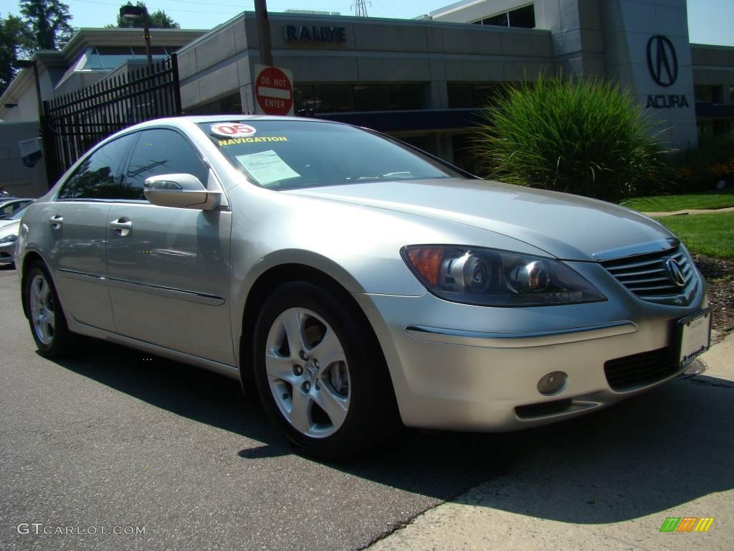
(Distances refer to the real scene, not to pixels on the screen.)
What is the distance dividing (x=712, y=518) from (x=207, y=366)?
236cm

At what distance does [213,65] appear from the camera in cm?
2231

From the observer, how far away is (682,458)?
9.71ft

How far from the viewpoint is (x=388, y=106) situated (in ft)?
79.2

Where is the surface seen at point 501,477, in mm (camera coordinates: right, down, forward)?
(540, 811, 2857)

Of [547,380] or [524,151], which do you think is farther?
[524,151]

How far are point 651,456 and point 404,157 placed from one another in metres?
2.26

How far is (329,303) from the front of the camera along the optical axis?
2.88 metres

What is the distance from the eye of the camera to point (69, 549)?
8.16ft

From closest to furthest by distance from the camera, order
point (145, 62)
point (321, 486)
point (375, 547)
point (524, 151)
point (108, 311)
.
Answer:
1. point (375, 547)
2. point (321, 486)
3. point (108, 311)
4. point (524, 151)
5. point (145, 62)

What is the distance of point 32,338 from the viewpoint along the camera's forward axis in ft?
20.0

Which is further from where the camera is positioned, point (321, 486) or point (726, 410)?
point (726, 410)

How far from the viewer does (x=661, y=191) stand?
7.83 meters

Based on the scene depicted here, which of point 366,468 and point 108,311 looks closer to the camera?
point 366,468

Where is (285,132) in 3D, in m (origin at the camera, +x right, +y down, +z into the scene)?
(-0.47, -0.82, 4.09)

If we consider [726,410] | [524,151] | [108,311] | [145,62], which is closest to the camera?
[726,410]

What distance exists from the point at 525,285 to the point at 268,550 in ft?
4.25

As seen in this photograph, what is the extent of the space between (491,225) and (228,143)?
5.49ft

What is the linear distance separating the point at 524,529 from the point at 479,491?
1.03 feet

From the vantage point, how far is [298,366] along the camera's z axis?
122 inches

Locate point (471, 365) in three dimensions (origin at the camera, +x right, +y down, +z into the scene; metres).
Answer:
(0.37, 0.32, 2.55)

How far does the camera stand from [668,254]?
3.14 metres

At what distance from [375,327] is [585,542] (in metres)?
1.05
